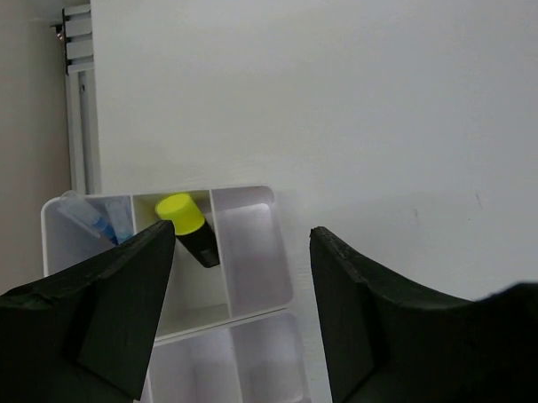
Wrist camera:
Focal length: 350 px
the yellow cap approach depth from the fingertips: 6 centimeters
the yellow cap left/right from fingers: left by 5 centimeters
